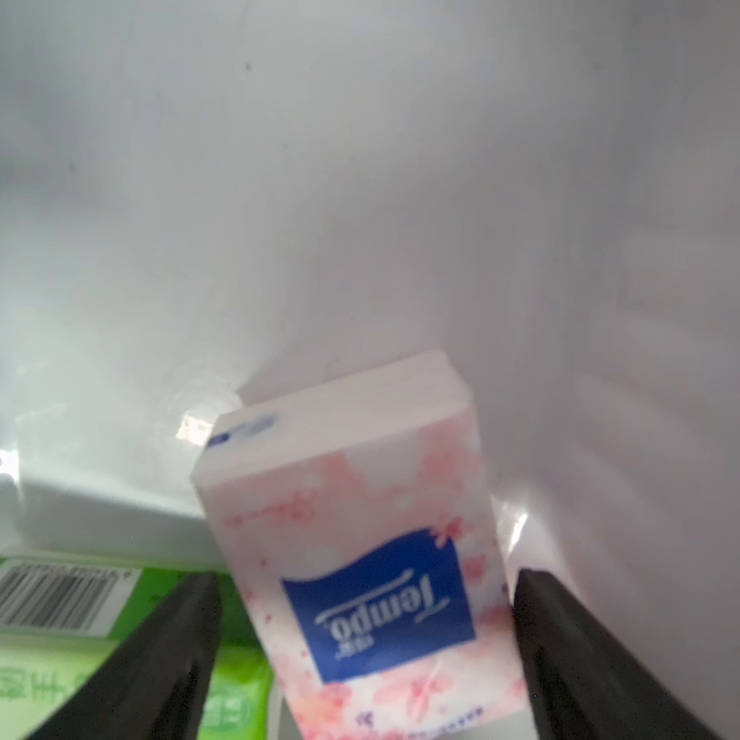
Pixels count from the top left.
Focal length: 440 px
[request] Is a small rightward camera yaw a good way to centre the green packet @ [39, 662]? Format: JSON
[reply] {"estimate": "no"}
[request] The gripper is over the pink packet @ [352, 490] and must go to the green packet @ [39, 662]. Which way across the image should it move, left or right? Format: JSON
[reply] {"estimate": "left"}
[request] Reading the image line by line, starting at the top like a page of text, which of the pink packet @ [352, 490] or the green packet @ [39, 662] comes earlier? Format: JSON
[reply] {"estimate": "the pink packet"}
